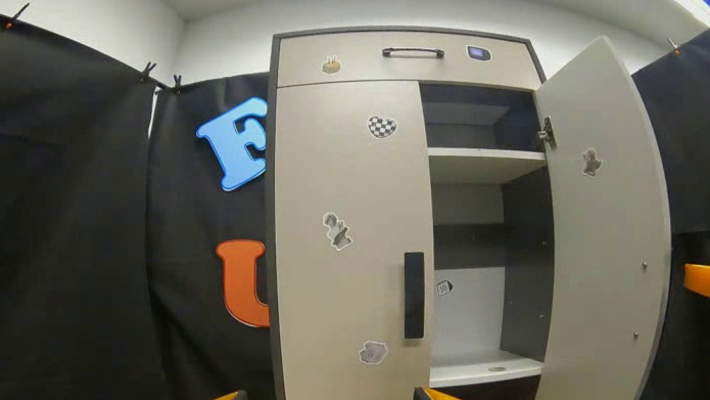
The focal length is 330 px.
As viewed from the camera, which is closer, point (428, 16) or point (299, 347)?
point (299, 347)

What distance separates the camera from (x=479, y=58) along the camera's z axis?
567mm

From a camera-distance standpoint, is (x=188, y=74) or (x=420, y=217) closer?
(x=420, y=217)

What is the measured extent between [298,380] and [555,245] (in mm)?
523

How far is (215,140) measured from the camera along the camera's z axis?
1.100 m

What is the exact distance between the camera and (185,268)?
39.45 inches

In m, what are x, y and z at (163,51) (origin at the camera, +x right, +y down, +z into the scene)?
(-1.046, -1.029, 1.466)

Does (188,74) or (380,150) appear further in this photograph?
(188,74)

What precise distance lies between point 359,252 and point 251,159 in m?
0.750

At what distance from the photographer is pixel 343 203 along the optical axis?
50.0 cm

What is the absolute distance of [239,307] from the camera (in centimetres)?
99.0

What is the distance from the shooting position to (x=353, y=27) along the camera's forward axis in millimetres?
584

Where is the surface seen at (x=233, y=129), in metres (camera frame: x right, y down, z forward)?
(-0.431, -0.305, 1.109)

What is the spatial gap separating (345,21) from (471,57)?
49.02 inches

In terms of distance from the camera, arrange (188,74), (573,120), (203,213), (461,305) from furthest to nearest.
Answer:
(188,74)
(203,213)
(461,305)
(573,120)

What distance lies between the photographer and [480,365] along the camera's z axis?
21.50 inches

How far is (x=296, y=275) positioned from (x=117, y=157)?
2.762ft

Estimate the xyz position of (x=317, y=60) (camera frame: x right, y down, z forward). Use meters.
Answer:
(-0.065, -0.298, 0.559)

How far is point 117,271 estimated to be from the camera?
79.9cm

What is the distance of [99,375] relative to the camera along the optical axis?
590mm

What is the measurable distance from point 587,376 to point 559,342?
0.107 metres

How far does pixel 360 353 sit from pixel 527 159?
0.475 m

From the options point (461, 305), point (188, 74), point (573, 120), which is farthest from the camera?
point (188, 74)
